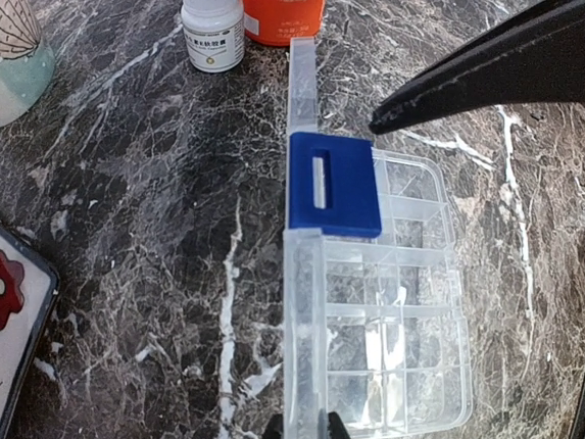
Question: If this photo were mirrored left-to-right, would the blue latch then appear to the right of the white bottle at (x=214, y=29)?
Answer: No

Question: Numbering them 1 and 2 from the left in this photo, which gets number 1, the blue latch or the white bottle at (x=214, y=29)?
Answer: The white bottle

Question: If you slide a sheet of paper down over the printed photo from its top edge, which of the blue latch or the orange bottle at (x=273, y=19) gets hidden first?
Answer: The orange bottle

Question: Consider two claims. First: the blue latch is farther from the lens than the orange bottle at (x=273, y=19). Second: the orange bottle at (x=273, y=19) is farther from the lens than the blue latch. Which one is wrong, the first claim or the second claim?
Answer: The first claim

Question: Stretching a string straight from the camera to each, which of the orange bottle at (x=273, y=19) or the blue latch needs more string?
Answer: The orange bottle

